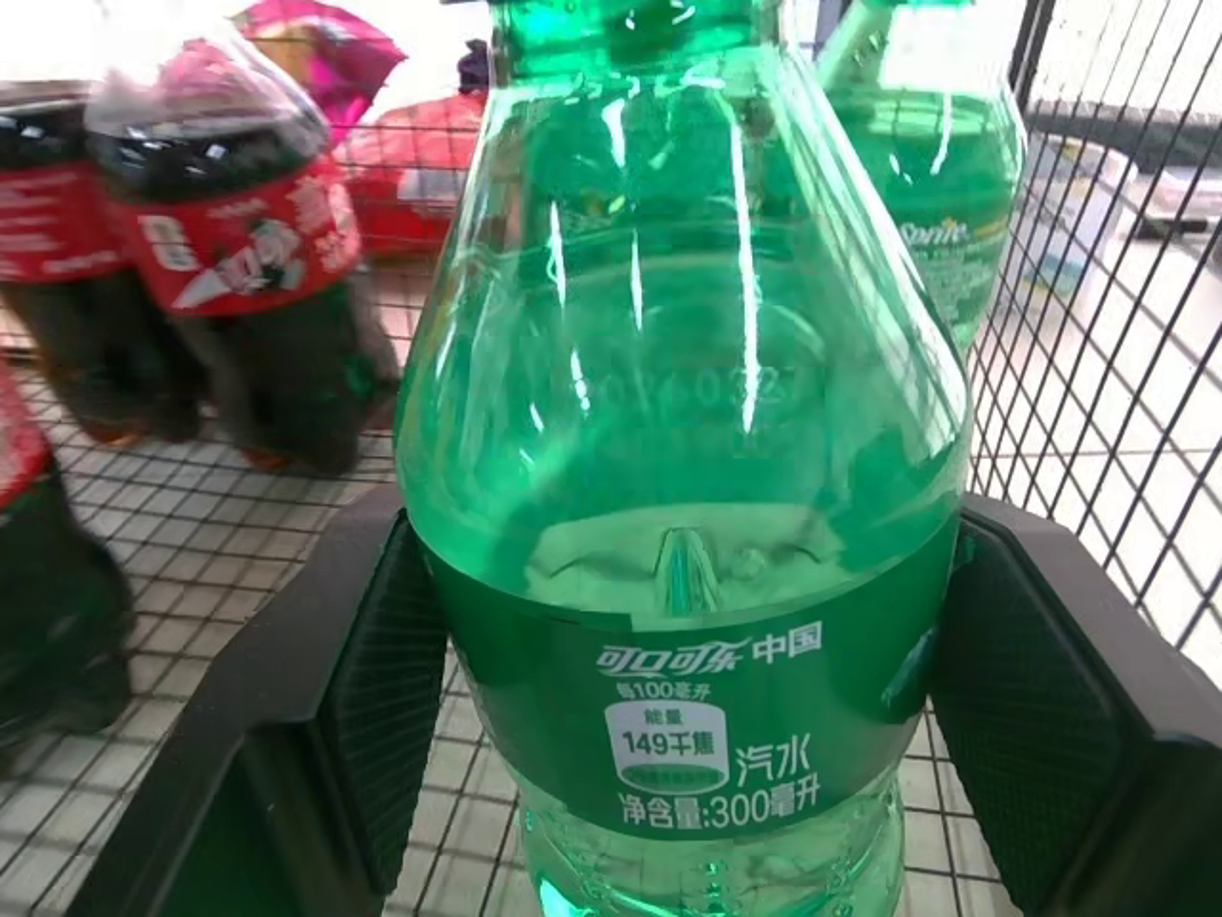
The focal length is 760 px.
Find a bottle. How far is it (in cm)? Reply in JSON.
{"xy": [728, 619], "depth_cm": 6.2}
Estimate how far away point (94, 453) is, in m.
0.292
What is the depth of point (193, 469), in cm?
28.6
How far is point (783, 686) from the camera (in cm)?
6.6
